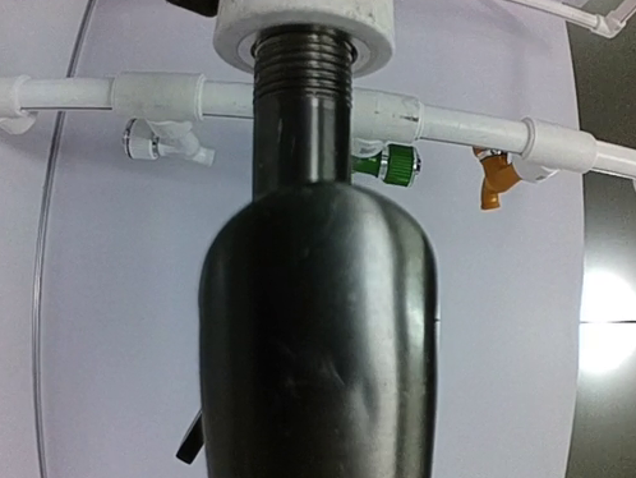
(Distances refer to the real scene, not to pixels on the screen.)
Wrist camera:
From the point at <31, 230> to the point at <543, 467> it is 36.8 in.
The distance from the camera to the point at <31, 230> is 21.9 in.
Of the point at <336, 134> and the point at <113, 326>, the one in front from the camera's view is the point at <336, 134>.
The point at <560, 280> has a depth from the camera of 27.0 in.
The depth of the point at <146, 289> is 24.6 in.
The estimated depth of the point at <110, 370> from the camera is 23.9 in.
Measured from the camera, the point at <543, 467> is 25.4 in away.
